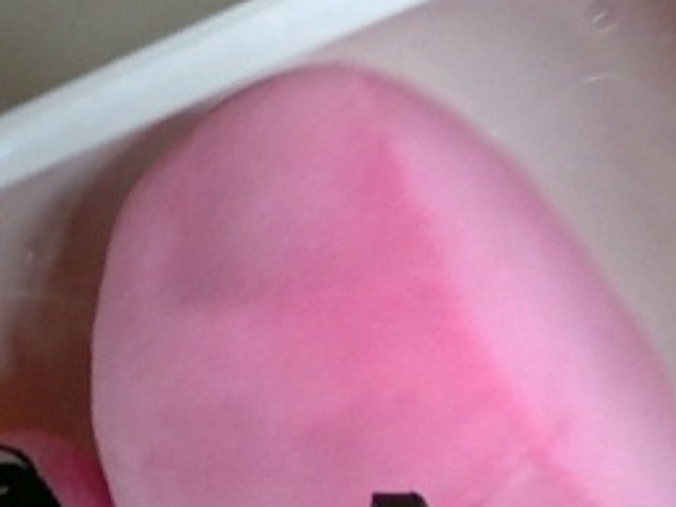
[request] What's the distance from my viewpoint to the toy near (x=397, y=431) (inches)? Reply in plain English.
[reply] Relative to the camera, the toy near (x=397, y=431) sits at a depth of 9.2 inches.
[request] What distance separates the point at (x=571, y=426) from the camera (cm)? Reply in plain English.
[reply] The point at (x=571, y=426) is at a depth of 23.8 centimetres.
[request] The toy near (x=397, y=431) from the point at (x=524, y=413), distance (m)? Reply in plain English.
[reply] In the real scene, the toy near (x=397, y=431) and the point at (x=524, y=413) are separated by 0.027 metres, point to point.
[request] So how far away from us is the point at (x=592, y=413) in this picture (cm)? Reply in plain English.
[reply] Along the camera's viewing axis, the point at (x=592, y=413) is 24.2 centimetres out.
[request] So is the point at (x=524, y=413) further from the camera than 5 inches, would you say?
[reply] Yes
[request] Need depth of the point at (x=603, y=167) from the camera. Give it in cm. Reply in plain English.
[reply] Along the camera's viewing axis, the point at (x=603, y=167) is 33.9 centimetres out.
